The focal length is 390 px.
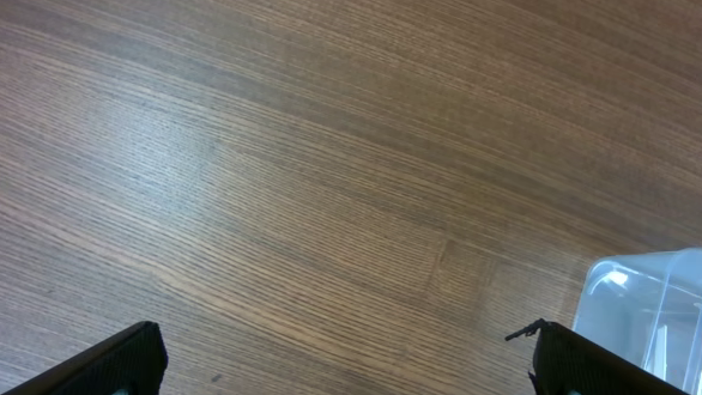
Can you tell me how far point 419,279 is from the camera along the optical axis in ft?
0.83

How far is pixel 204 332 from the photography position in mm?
236

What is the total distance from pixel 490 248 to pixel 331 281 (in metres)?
0.11

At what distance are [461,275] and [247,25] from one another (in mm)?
225

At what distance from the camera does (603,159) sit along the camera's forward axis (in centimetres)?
28.1

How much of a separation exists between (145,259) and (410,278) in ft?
0.55

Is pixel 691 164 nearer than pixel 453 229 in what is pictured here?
No

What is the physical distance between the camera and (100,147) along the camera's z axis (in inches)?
9.74

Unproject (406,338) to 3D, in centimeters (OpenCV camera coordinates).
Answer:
(3.6, 9.0, 24.7)

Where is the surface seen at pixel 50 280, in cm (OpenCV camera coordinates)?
(-18.1, 5.0, 23.2)

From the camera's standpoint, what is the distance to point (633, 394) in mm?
63

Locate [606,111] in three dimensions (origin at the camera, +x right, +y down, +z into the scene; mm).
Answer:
(190, -64, 287)

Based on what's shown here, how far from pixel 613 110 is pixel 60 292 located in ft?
1.29

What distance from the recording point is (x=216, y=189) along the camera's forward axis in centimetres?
25.0

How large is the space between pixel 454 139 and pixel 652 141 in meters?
0.15

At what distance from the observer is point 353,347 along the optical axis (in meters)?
0.24

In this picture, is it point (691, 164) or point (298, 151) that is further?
point (691, 164)

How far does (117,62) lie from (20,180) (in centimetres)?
9.5

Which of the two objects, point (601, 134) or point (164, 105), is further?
point (601, 134)

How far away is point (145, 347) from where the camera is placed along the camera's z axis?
0.286ft

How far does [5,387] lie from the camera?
0.22m
